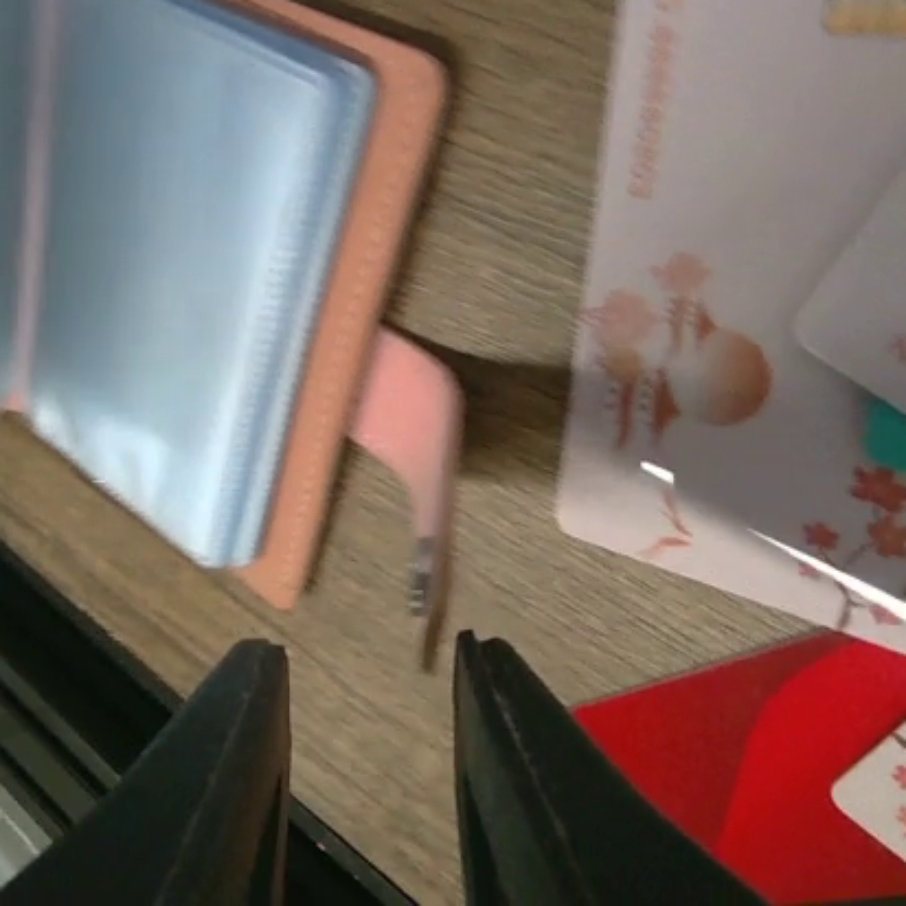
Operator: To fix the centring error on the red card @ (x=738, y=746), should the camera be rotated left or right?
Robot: right
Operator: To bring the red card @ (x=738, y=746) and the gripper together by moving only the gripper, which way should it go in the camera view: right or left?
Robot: right
